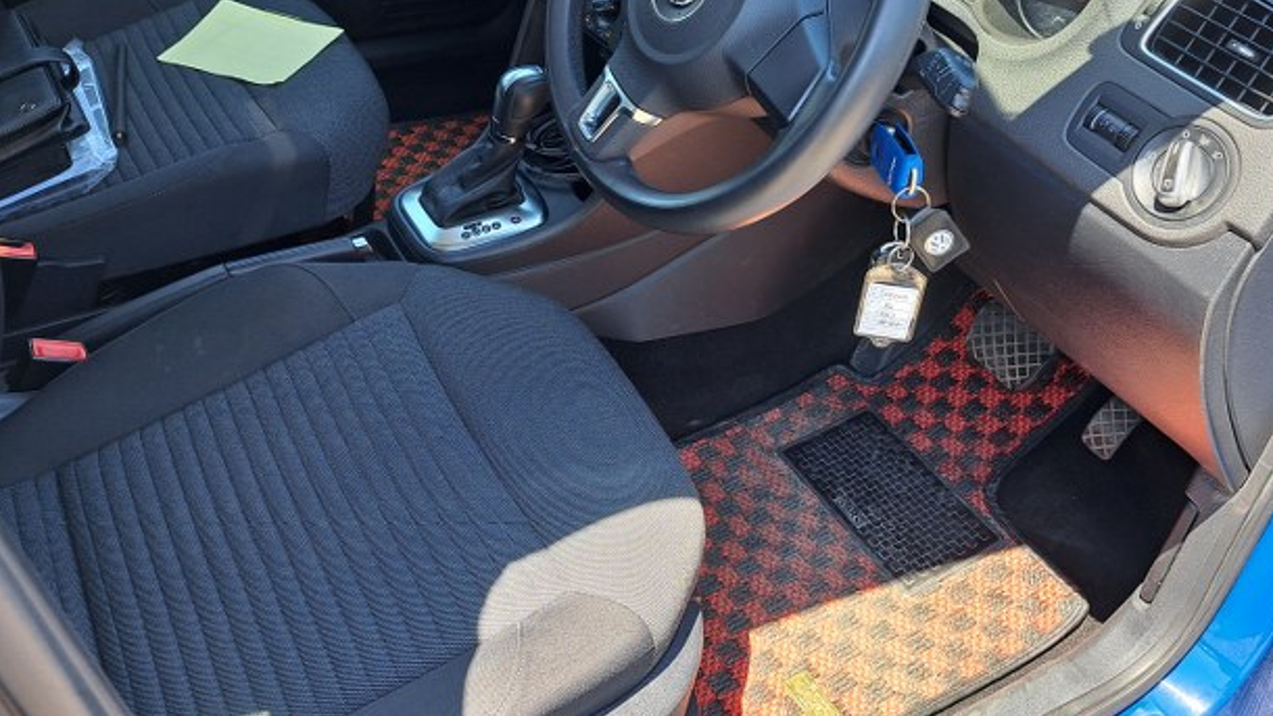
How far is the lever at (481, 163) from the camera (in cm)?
124.1
